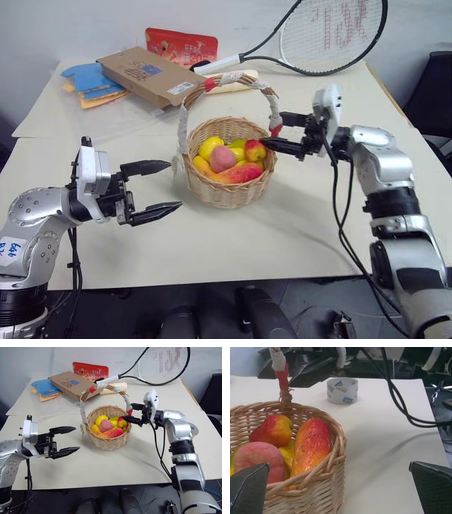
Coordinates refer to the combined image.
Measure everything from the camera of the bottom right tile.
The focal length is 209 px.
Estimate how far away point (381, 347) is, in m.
0.302
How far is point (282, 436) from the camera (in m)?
0.291
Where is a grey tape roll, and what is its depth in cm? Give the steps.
Pixel: (342, 390)
Endpoints: (327, 391), (357, 391)
Span in pixels = 357 - 327 = 30 px
Real span ≈ 8.2 cm
Depth = focal length × real span / span in pixels = 209 × 8.2 / 30 = 57.1 cm
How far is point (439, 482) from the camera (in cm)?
7.9
